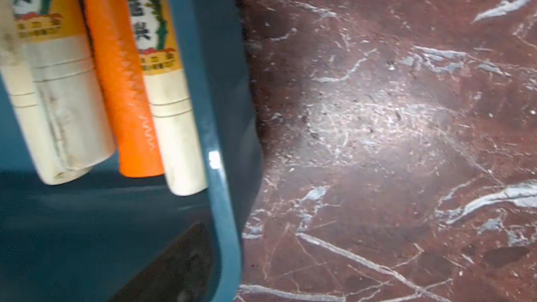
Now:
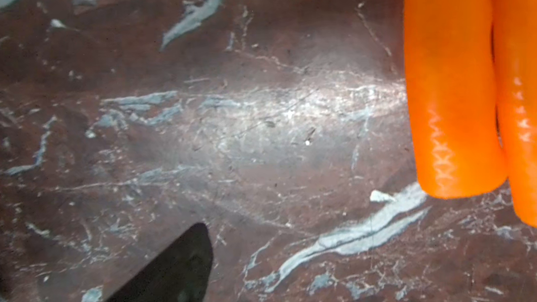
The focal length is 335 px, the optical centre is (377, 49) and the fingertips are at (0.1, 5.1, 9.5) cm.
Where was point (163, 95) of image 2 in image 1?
[455, 53]
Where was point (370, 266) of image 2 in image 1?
[532, 221]
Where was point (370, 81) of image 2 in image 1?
out of view
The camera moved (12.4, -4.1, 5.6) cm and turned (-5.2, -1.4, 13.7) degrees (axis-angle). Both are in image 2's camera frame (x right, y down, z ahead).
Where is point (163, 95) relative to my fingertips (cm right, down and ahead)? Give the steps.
In image 1: (455, 53)
Lens distortion: small
Corrected for the turn = (455, 53) rotated by (5.2, 1.4, -13.7) degrees = (459, 3)
Shift in x = 459 - 163 = 296 px
Pixels from centre = 459 - 377 = 82 px
Depth = (focal length · move right - pixels from centre · move ahead) / shift = (335 · 12.4 - 82 · 5.6) / 296 = (4154 - 459.2) / 296 = 3694.8 / 296 = 12.5 cm
Right of the camera = (x - centre x) · depth / focal length = (163 - 377) · 12.5 / 335 = -8.0 cm
Down from the camera = (y - centre y) · depth / focal length = (95 - 49) · 12.5 / 335 = 1.7 cm
From the fingertips = (right, down, depth) - fingertips = (-8.0, 1.7, 12.5) - (0.1, 5.1, 9.5) = (-8.1, -3.4, 3.0) cm
Is that point where the fingertips would close? no
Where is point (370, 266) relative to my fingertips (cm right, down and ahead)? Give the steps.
In image 1: (532, 221)
Lens distortion: small
Corrected for the turn = (532, 221) rotated by (5.2, 1.4, -13.7) degrees = (568, 146)
Shift in x = 568 - 370 = 198 px
Pixels from centre = 568 - 377 = 191 px
Depth = (focal length · move right - pixels from centre · move ahead) / shift = (335 · 12.4 - 191 · 5.6) / 198 = (4154 - 1069.6) / 198 = 3084.4 / 198 = 15.6 cm
Right of the camera ≈ -0.3 cm
Down from the camera ≈ 9.4 cm
From the fingertips = (right, down, depth) - fingertips = (-0.3, 9.4, 15.6) - (0.1, 5.1, 9.5) = (-0.4, 4.3, 6.1) cm
Is that point where the fingertips would close? no
